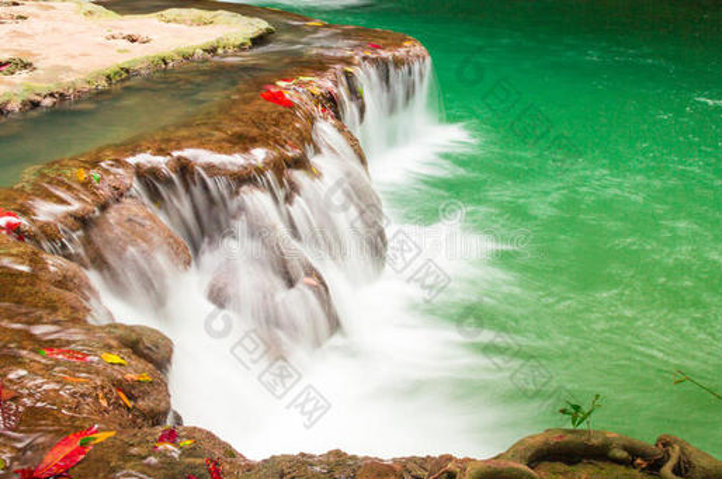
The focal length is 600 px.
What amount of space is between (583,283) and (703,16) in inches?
669

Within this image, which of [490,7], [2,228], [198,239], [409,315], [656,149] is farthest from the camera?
[490,7]

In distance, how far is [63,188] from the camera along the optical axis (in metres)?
3.79

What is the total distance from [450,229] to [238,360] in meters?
3.44

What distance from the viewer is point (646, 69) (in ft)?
42.7

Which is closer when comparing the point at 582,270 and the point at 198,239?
the point at 198,239

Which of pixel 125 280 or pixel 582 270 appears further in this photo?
pixel 582 270

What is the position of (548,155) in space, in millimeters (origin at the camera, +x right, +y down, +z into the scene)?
(2828, -1271, 8908)

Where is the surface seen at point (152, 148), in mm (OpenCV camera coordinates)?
(-1533, -673, 4460)

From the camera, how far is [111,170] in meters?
4.09

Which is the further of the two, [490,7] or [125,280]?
[490,7]

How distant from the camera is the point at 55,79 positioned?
227 inches

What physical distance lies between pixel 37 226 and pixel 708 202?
7.31 meters

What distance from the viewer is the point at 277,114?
5.53 meters

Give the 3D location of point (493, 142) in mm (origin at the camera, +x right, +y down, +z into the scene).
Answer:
(2107, -1538, 9400)

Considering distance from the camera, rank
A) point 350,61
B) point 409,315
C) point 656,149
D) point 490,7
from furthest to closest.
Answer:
point 490,7 → point 656,149 → point 350,61 → point 409,315

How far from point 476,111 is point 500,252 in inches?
205

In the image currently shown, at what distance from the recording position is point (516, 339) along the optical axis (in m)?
4.99

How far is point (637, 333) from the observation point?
16.5 ft

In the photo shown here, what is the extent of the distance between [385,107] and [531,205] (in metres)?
2.45

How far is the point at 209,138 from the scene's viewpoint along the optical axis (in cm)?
476

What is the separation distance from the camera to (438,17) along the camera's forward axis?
1752 cm

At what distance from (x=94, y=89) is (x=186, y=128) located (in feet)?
5.35
